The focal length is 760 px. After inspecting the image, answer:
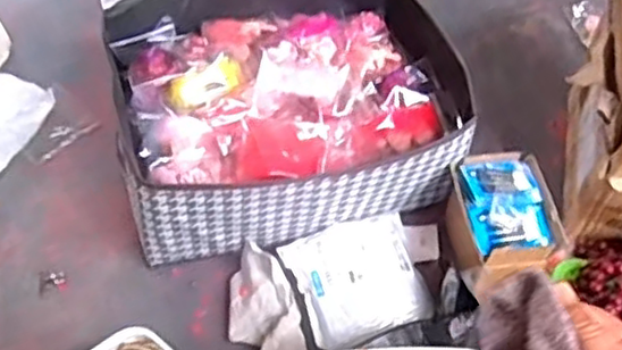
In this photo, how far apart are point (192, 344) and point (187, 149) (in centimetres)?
23.5

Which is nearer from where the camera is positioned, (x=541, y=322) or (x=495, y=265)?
(x=541, y=322)

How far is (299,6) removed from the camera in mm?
1084

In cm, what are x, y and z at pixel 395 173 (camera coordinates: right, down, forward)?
(9.8, -0.1, 87.9)

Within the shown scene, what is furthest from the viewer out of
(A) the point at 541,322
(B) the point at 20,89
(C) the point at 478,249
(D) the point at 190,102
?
(B) the point at 20,89

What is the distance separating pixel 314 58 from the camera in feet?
3.31

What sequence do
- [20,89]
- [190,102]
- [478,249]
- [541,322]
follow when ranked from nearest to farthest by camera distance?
[541,322], [478,249], [190,102], [20,89]

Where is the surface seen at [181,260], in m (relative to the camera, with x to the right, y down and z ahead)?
(-0.165, 0.109, 0.953)

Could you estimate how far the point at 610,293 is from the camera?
32.54 inches

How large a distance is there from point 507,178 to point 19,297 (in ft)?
2.03

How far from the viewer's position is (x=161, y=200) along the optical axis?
828 mm

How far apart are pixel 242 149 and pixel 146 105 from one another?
15.3cm

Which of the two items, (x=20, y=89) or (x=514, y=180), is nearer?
(x=514, y=180)

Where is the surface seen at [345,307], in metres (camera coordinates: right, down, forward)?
(0.042, 0.159, 0.898)

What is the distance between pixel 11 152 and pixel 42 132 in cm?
5.1

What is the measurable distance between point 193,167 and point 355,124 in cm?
21.2

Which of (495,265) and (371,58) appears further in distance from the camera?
(371,58)

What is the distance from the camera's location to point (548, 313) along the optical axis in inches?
13.92

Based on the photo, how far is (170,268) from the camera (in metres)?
0.96

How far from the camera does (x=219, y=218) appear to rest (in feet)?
2.87

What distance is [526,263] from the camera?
2.857ft

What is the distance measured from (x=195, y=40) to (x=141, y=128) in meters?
0.15

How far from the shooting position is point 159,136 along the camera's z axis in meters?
0.94
